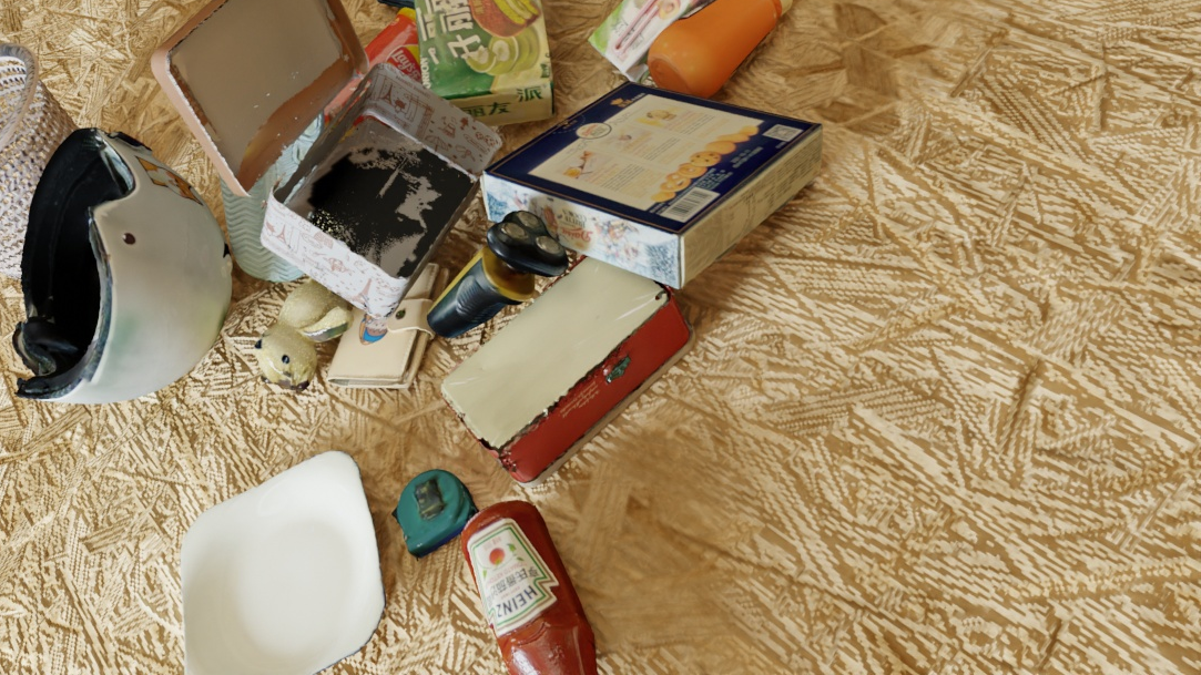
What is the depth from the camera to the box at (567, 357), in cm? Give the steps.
Edges: (479, 442), (657, 282)
Actual size across the view ~ 16.8 cm
Apparent size = sqrt((657 - 479)**2 + (442 - 282)**2) = 239 px
Focal length ~ 1020 px
Depth = focal length * actual size / apparent size = 1020 * 16.8 / 239 = 71.7 cm
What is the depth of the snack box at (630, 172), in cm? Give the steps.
Edges: (486, 211), (821, 125)
Actual size across the view ~ 25.6 cm
Apparent size = sqrt((821 - 486)**2 + (211 - 125)**2) = 346 px
Depth = focal length * actual size / apparent size = 1020 * 25.6 / 346 = 75.5 cm
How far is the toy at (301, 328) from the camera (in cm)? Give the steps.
Edges: (332, 292), (269, 384)
Actual size across the view ~ 9.4 cm
Apparent size = sqrt((332 - 269)**2 + (384 - 292)**2) = 112 px
Depth = focal length * actual size / apparent size = 1020 * 9.4 / 112 = 85.6 cm
